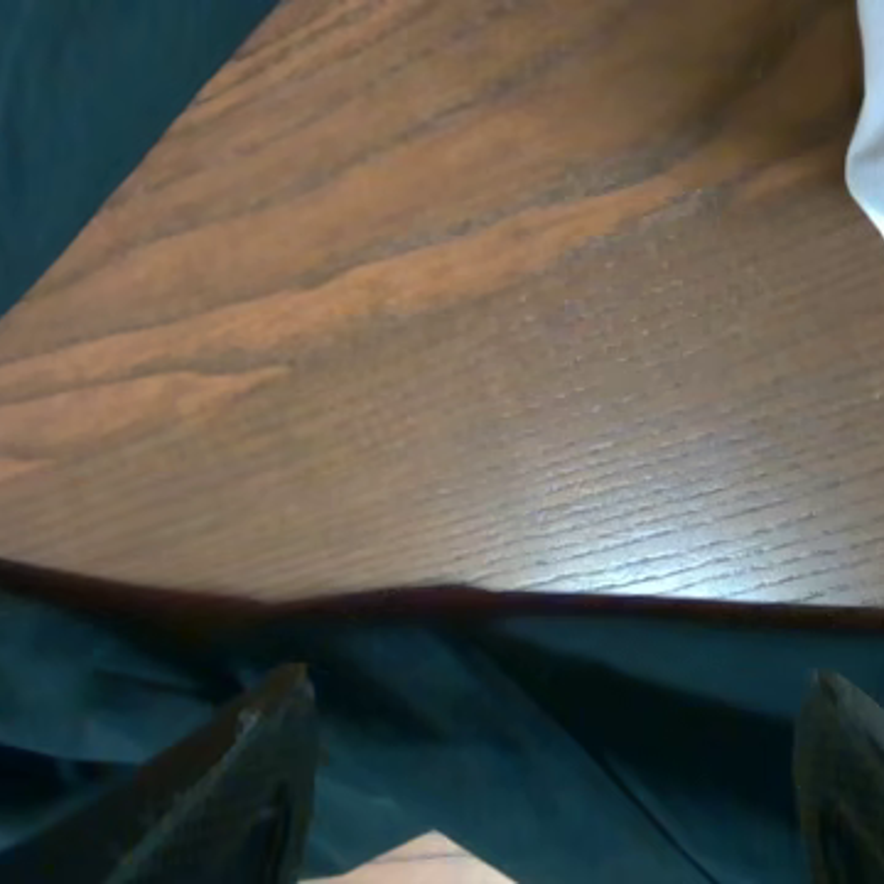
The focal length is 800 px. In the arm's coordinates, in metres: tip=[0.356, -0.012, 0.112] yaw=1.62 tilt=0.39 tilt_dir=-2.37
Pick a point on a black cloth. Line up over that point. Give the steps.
Black cloth: pixel (561, 735)
Where the gripper would land: (680, 506)
Error right in the image ≈ -0.031 m
Error up in the image ≈ -0.066 m
Image right, in the arm's axes = (cos(yaw), sin(yaw)) = (cos(1.62), sin(1.62)) = (-0.049, 0.999)
Image up, in the arm's axes = (-sin(yaw), cos(yaw)) = (-0.999, -0.049)
Move = error right × image right + error up × image up = -0.031 × (-0.049, 0.999) + (-0.066) × (-0.999, -0.049) = (0.067, -0.028) m
New position = tip + move = (0.356, -0.012) + (0.067, -0.028) = (0.423, -0.040) m
Distance to move = √(0.067² + (-0.028)²) = 0.073 m
Lined up before moving (within 0.02 m)? 0.073 ≥ 0.02, so no
